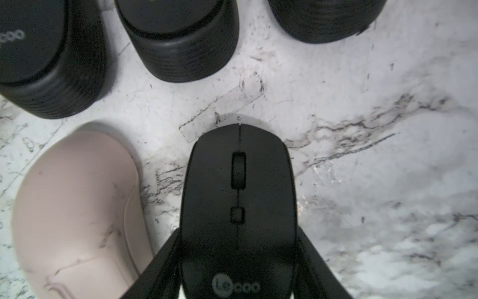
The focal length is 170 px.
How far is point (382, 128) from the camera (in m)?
0.100
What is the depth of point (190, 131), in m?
0.106
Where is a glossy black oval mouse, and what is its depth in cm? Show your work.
Location: (238, 225)
Edges: (181, 211), (296, 211)
Span in pixels = 296 - 181 = 115 px
Physical span ≈ 5.5 cm
Depth = focal length · physical span / span in pixels = 170 · 5.5 / 115 = 8.1 cm
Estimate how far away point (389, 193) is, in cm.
10.3
